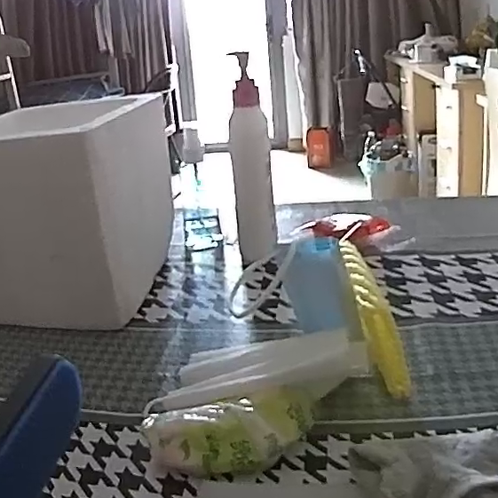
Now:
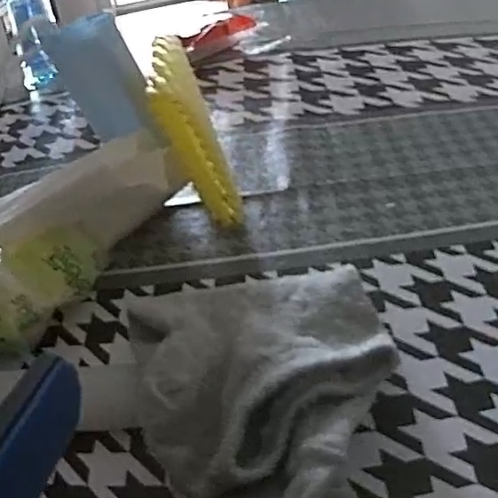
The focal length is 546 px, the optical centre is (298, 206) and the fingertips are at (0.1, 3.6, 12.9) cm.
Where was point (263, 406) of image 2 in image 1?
out of view
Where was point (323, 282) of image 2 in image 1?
[475, 439]
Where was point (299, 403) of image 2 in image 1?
out of view
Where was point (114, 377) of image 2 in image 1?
[341, 491]
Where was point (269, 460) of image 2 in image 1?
out of view
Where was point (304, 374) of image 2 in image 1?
[475, 489]
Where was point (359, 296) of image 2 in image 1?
[497, 448]
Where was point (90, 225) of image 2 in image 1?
[310, 390]
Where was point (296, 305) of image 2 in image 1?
[460, 452]
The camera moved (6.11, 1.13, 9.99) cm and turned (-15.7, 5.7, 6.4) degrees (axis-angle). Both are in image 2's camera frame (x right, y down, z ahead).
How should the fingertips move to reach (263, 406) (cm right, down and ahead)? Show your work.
In image 1: out of view, so can't triangulate
Estimated depth ≈ 12.2 cm
Right of the camera ≈ -0.8 cm
Down from the camera ≈ 4.7 cm
From the fingertips = (right, down, depth) - fingertips = (-0.8, 4.7, 12.2) - (0.1, 3.6, 12.9) = (-0.9, 1.1, -0.7) cm
Between the fingers? yes
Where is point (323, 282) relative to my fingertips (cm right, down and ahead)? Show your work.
In image 1: (475, 439)
Lens distortion: too large to triangulate
Estimated depth ≈ 16.2 cm
Right of the camera = (x - centre x) · depth / focal length = (323 - 298) · 16.2 / 546 = 0.7 cm
Down from the camera = (y - centre y) · depth / focal length = (282 - 206) · 16.2 / 546 = 2.3 cm
From the fingertips = (right, down, depth) - fingertips = (0.7, 2.3, 16.2) - (0.1, 3.6, 12.9) = (0.6, -1.3, 3.3) cm
Between the fingers? no
